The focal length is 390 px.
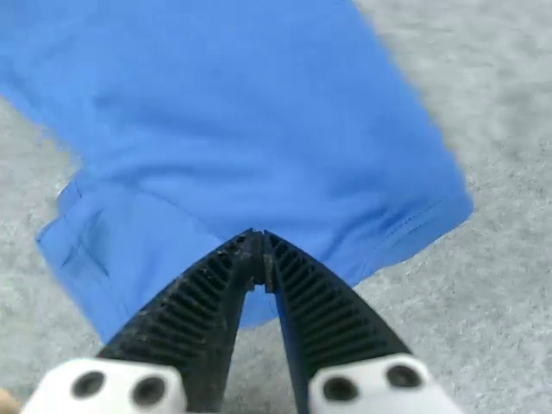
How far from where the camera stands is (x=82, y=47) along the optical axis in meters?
0.189

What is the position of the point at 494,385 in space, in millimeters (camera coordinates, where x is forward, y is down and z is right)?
(295, 139, 168)

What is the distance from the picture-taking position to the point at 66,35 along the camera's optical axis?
0.613 ft

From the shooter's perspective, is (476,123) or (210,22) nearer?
(210,22)

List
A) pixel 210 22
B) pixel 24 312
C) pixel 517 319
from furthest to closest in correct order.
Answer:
pixel 517 319, pixel 24 312, pixel 210 22

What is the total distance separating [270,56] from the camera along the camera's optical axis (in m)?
0.197

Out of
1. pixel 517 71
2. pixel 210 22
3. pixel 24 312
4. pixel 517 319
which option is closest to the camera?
pixel 210 22

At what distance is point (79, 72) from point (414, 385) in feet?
0.641

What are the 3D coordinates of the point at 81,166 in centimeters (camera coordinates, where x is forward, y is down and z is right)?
(20.8, -1.9, -10.1)

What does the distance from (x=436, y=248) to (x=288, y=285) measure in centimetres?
17.0

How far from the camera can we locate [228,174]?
216 millimetres

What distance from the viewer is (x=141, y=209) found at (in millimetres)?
220

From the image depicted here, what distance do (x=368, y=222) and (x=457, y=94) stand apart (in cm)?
8.5

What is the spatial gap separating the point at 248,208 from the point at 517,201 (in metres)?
0.164

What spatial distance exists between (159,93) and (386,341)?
163 mm

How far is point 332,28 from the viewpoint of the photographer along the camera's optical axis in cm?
19.5

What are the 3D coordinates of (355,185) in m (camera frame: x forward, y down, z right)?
(0.226, -0.009, 0.049)

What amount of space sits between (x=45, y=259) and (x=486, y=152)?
0.856 feet

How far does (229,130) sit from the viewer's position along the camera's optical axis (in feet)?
0.683

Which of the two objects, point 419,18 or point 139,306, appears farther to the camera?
point 139,306

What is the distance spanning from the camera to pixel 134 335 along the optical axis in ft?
0.291

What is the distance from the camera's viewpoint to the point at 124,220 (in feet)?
0.727

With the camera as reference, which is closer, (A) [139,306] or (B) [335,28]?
(B) [335,28]
